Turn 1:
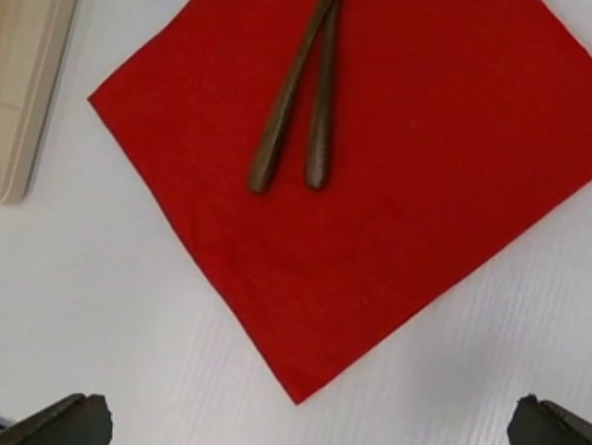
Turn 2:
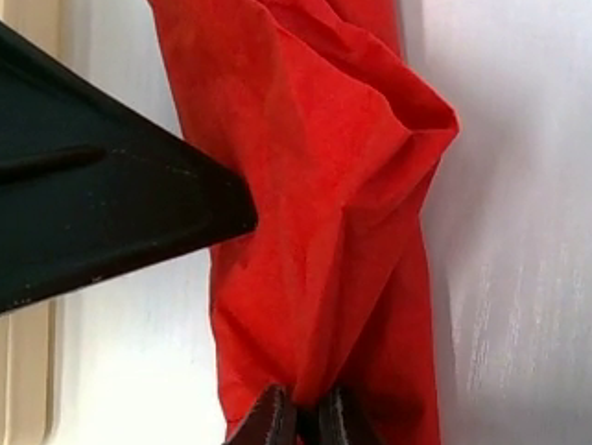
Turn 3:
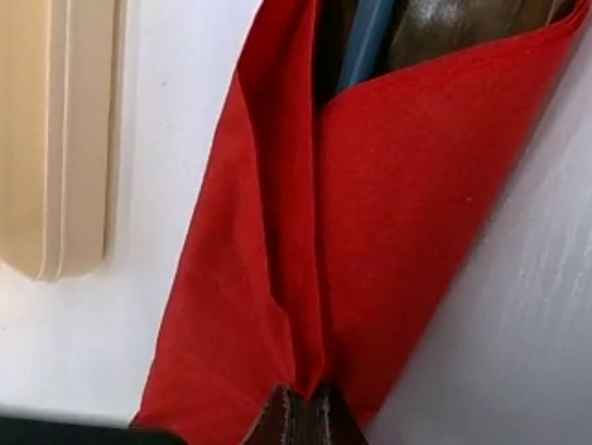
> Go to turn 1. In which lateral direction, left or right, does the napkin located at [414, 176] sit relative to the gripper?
Measured against the claw, the napkin located at [414, 176] lies right.
